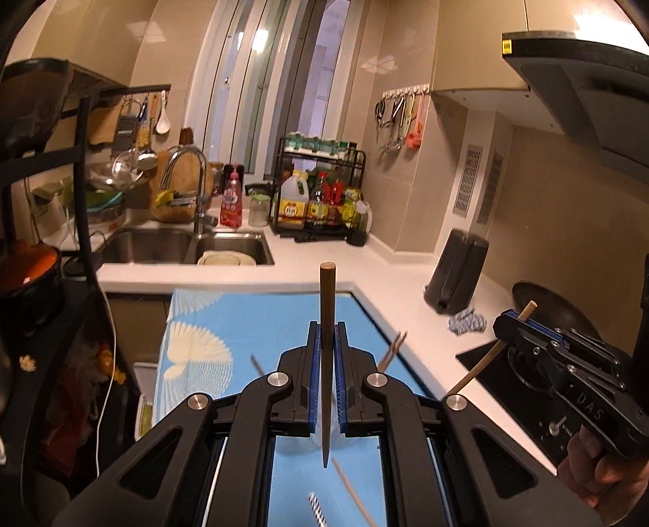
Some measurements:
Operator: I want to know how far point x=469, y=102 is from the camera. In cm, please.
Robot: 71.3 centimeters, roughly.
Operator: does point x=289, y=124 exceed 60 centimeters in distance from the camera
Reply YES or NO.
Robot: YES.
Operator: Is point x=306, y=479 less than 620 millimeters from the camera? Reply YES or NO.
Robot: YES.
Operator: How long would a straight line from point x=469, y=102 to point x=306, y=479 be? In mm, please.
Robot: roughly 1171 millimeters
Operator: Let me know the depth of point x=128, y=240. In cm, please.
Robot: That's 88.3 centimeters.
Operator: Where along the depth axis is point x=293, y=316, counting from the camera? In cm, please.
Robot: Its depth is about 66.5 centimeters.
